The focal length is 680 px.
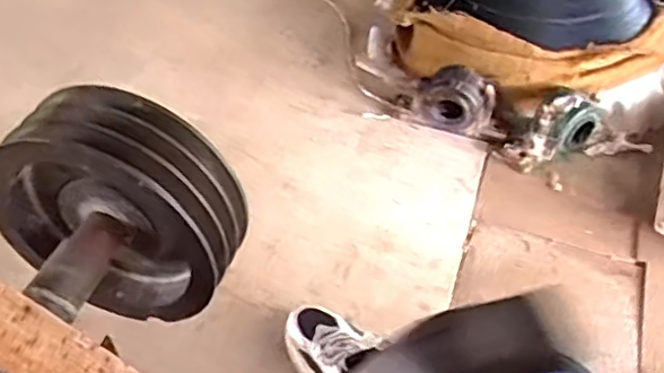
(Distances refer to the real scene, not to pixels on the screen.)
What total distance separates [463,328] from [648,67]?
1.355 m

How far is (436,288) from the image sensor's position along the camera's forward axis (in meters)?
1.126

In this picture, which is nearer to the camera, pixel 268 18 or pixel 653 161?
pixel 653 161

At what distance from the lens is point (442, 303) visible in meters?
1.116

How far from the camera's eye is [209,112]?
136.4cm

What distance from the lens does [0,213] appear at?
26.46 inches

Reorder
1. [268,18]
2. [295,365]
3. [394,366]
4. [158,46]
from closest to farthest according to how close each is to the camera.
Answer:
[394,366] < [295,365] < [158,46] < [268,18]

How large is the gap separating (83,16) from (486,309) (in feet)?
4.950

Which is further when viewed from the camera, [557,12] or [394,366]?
[557,12]

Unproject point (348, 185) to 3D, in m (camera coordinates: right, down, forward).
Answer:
(0.031, -0.001, 1.293)

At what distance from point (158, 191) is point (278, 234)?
0.608 meters

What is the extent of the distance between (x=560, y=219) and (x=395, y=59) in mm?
545

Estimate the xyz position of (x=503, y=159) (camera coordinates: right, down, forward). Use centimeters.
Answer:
(33.9, -5.3, 133.9)

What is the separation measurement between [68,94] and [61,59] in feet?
3.045

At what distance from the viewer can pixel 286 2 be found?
5.587ft

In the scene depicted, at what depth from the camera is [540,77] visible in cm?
135.0

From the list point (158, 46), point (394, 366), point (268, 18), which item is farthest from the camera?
point (268, 18)

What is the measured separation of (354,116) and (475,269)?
1.437ft

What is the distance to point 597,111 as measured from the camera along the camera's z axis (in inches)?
52.29

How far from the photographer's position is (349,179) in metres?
1.304

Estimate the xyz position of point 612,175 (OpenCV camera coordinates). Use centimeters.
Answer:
(55.0, -2.1, 132.3)

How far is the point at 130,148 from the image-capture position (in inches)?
23.14

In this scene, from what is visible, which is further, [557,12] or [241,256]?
[557,12]
